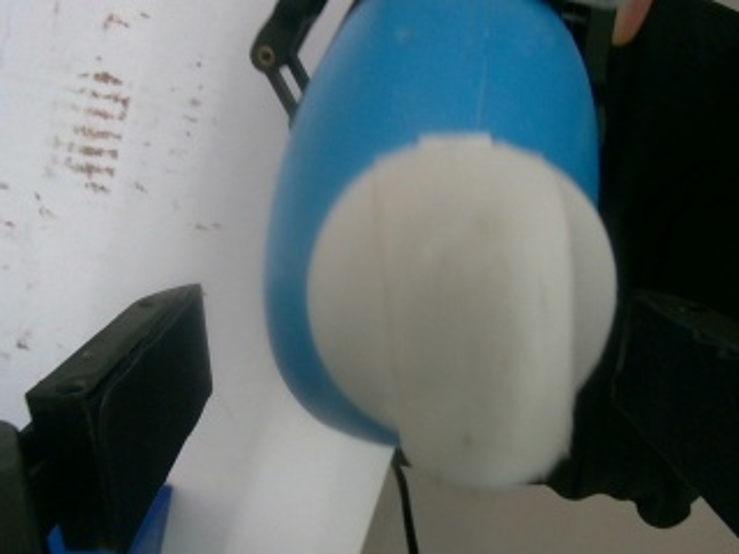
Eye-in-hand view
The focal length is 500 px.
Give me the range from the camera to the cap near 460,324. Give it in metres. Roughly 0.048 m.
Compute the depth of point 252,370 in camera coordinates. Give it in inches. Roughly 13.2 in.
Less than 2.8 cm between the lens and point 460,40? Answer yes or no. No.
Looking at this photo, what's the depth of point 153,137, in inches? Roughly 12.1 in.
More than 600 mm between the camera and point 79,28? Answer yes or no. No.
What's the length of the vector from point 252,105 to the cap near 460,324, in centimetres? Roughly 29.5 cm.
